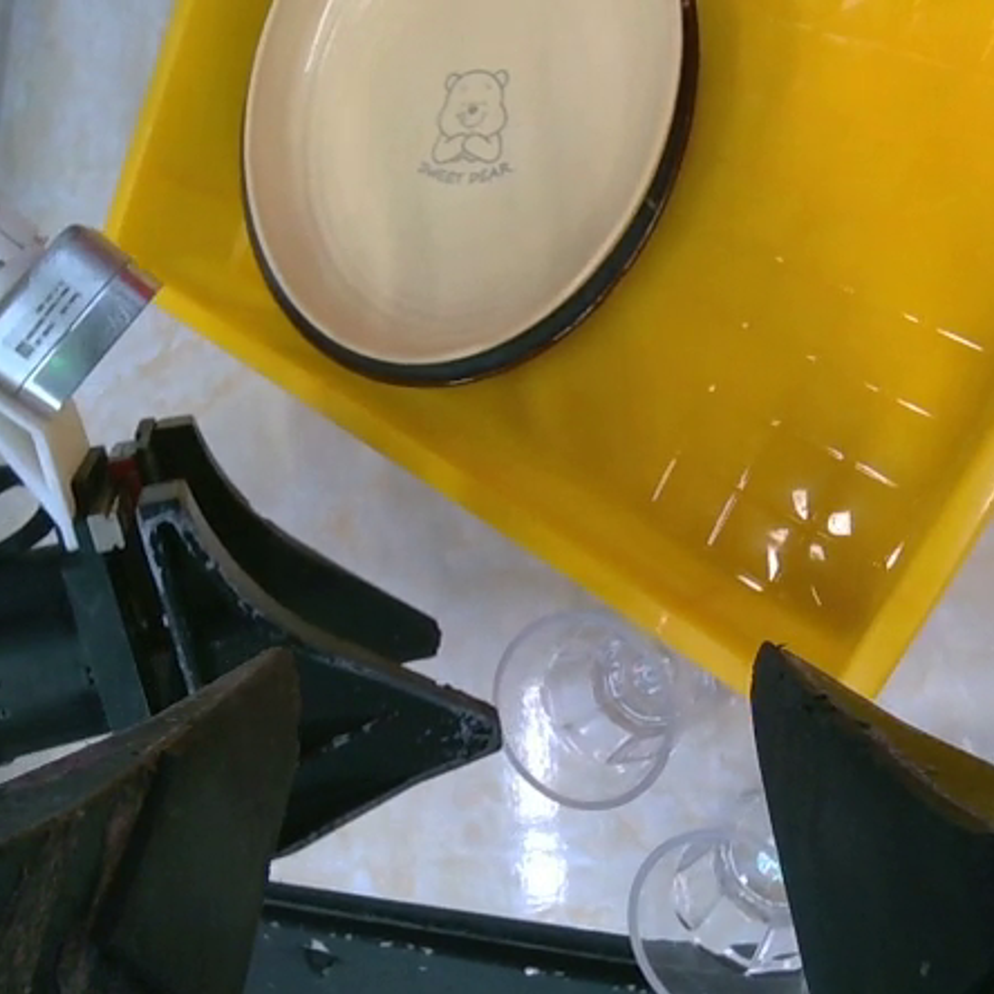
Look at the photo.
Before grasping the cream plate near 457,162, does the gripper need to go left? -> yes
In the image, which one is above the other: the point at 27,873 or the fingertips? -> the fingertips
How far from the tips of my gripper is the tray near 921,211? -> ~9.1 inches
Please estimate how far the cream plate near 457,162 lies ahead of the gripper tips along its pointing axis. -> ~10.4 inches
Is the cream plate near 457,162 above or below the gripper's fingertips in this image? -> above
